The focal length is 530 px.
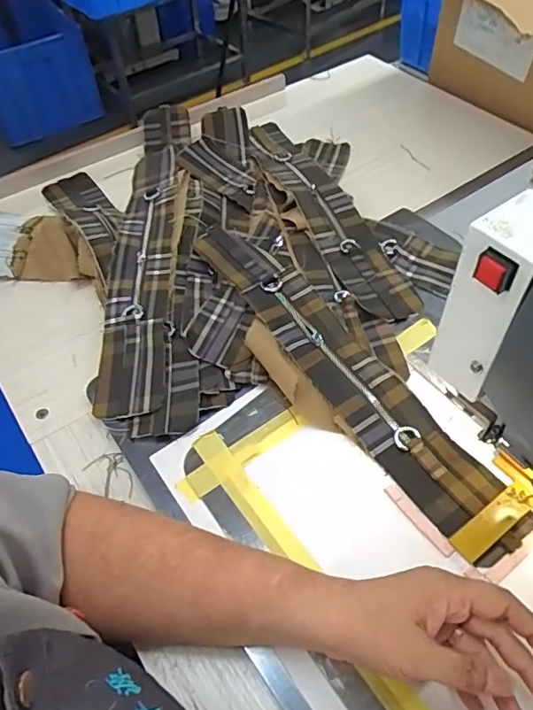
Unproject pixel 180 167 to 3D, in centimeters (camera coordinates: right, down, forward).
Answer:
(-11.5, -24.9, 70.9)

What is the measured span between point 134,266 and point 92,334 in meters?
0.087

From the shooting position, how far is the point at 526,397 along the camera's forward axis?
12.24 inches

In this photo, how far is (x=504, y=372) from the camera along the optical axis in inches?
12.45

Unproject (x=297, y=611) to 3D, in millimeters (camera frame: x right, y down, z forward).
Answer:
(20, 160, 333)

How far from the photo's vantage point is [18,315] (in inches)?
23.06

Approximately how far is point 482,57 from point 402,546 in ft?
2.623

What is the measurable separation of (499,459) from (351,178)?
0.448m

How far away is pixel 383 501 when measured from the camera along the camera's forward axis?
444 mm

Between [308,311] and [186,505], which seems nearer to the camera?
[186,505]

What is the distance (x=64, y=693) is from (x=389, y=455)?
0.987 ft

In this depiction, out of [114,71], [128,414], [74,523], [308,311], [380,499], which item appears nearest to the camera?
[74,523]

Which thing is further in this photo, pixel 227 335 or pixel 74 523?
pixel 227 335

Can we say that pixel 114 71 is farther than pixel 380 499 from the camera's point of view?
Yes

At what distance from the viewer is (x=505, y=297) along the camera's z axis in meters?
0.288

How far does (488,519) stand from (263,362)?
0.239 metres

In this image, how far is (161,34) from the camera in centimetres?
223.0

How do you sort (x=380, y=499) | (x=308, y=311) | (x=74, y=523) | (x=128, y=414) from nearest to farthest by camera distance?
(x=74, y=523), (x=380, y=499), (x=128, y=414), (x=308, y=311)

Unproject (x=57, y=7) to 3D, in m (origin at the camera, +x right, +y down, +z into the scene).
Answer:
(-0.732, -1.220, 1.875)

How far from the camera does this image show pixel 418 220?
2.203 ft

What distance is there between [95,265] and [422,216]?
1.348 ft

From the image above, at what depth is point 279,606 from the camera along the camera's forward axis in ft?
1.099

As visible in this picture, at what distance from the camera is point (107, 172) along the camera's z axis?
0.742 m
